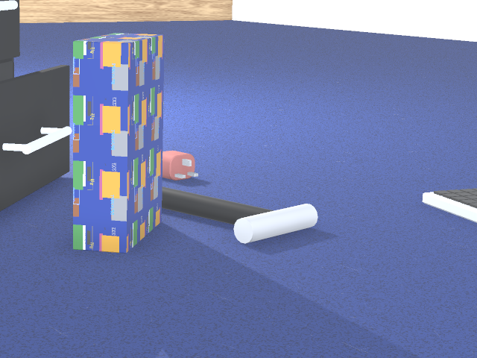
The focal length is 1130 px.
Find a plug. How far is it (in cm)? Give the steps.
Pixel: (178, 165)
Endpoints: (180, 152), (180, 179)
Span in pixels = 179 - 152 = 27 px
Real span ≈ 3.7 cm
Distance = focal length * real span / span in pixels = 1130 * 3.7 / 27 = 154.9 cm
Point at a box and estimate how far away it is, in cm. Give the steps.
Pixel: (117, 139)
Endpoints: (118, 33), (118, 252)
Span in pixels = 252 - 33 = 219 px
Real span ≈ 23.3 cm
Distance = focal length * real span / span in pixels = 1130 * 23.3 / 219 = 120.2 cm
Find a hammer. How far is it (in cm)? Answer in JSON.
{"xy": [232, 212], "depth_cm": 124.7}
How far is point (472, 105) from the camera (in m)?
2.43
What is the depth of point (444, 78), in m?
3.01
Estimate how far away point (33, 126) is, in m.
1.36
